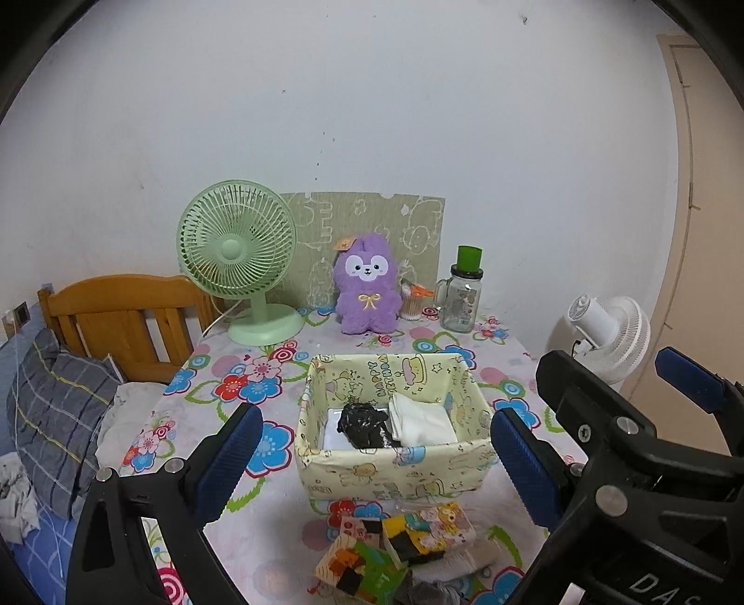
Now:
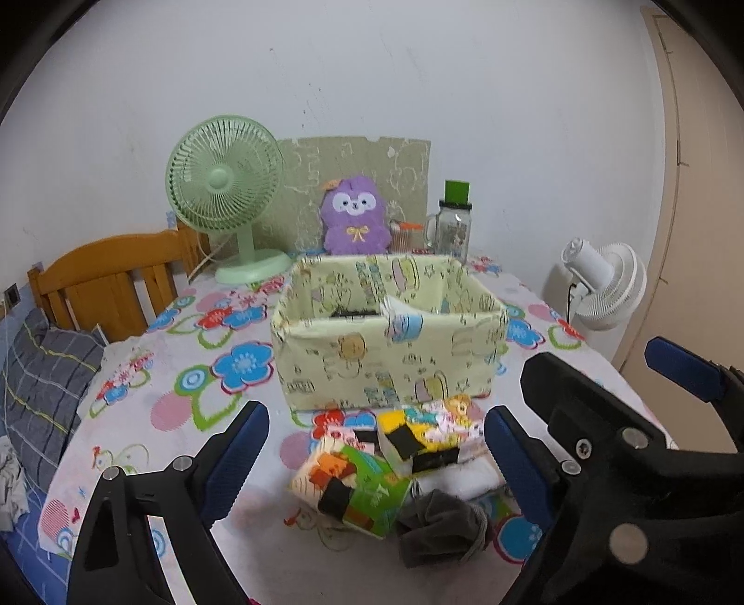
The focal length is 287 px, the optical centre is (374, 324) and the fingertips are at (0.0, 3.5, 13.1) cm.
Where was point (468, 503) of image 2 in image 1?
[446, 592]
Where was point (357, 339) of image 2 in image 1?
[369, 466]
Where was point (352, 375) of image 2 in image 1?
[363, 484]
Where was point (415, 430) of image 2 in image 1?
[412, 536]
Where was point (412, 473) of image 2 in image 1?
[408, 566]
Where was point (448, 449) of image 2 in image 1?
[436, 551]
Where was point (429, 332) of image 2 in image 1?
[430, 459]
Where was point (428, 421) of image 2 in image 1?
[423, 528]
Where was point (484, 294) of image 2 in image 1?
[484, 409]
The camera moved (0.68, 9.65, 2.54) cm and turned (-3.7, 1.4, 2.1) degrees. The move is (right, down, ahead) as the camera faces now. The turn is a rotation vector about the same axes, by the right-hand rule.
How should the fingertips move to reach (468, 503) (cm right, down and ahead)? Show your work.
Match in image 1: (446, 592)
Lens distortion: too large to triangulate
Depth ≈ 13.6 cm
Right of the camera ≈ 5.4 cm
Down from the camera ≈ 10.3 cm
From the fingertips = (right, down, depth) - fingertips = (5.4, 10.3, 13.6) - (0.0, 3.5, 13.1) = (5.4, 6.8, 0.5) cm
Would the fingertips close on that exact spot? no
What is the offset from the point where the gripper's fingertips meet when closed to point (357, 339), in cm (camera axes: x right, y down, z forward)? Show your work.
Match in image 1: (369, 466)
Lens distortion: too large to triangulate
Depth ≈ 20.9 cm
Right of the camera = (x - centre x) * depth / focal length = (357 - 374) * 20.9 / 287 = -1.2 cm
Down from the camera = (y - centre y) * depth / focal length = (339 - 324) * 20.9 / 287 = 1.1 cm
From the fingertips = (right, down, depth) - fingertips = (-1.2, 1.1, 20.9) - (0.0, 3.5, 13.1) = (-1.2, -2.4, 7.8) cm
Would the fingertips close on that exact spot? no
